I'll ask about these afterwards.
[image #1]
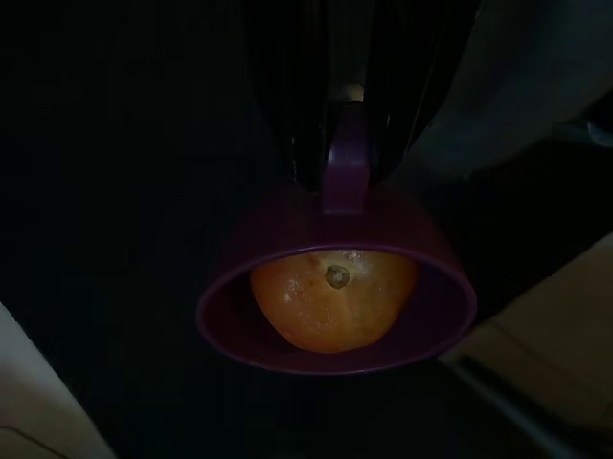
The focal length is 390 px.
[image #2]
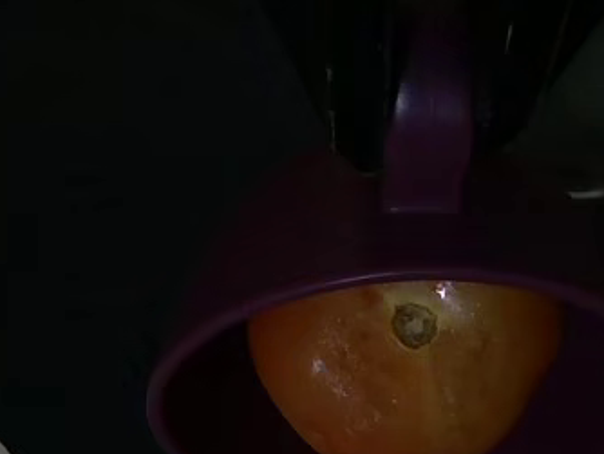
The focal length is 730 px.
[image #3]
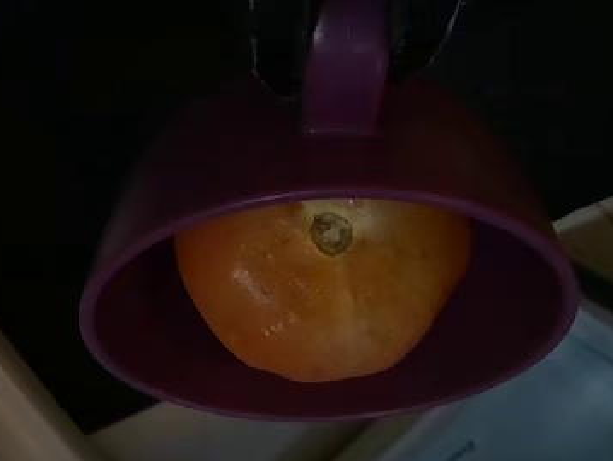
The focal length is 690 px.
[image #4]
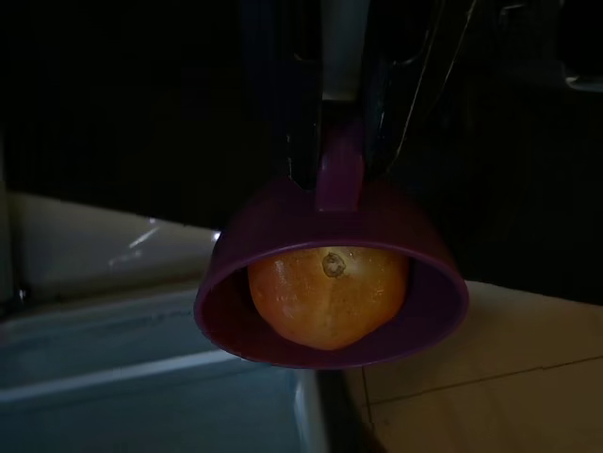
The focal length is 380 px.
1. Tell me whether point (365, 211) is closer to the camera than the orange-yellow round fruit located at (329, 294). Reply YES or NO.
YES
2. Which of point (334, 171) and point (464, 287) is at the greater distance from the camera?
point (464, 287)
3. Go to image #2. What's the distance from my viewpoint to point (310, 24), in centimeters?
7.6 centimeters
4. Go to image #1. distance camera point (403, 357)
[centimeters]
15.2 centimeters
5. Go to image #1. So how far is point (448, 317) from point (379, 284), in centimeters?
3.2 centimeters
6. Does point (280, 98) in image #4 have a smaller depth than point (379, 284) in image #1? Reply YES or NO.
YES
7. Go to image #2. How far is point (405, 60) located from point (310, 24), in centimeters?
1.1 centimeters
